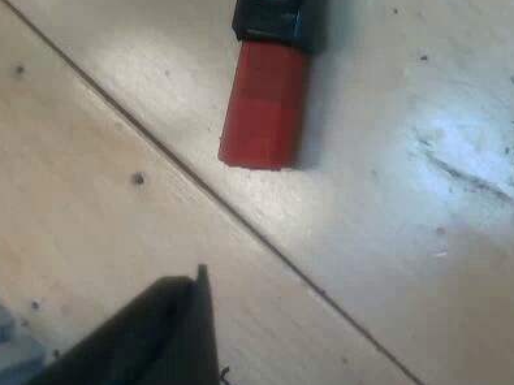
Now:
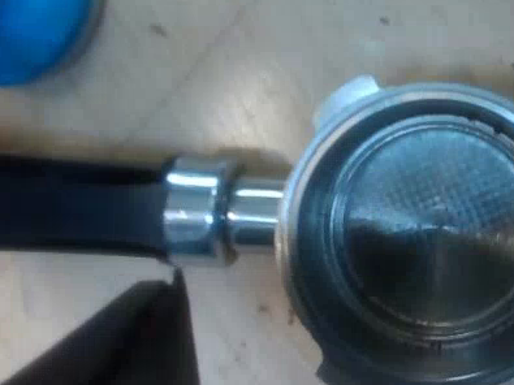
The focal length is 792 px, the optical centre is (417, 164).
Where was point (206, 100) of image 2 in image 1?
out of view
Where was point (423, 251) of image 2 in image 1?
out of view
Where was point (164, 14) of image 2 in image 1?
out of view
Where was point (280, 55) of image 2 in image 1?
out of view
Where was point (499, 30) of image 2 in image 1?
out of view
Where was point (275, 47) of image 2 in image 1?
out of view
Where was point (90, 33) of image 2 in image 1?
out of view
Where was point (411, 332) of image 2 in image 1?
out of view
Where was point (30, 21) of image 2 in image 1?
out of view
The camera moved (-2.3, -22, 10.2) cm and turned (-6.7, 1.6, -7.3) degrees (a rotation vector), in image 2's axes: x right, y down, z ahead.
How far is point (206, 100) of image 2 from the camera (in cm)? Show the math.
Match in image 1: out of view, so can't triangulate
Depth ≈ 19.4 cm
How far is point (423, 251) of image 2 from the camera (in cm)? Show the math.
Match in image 1: out of view, so can't triangulate
Depth ≈ 16.3 cm
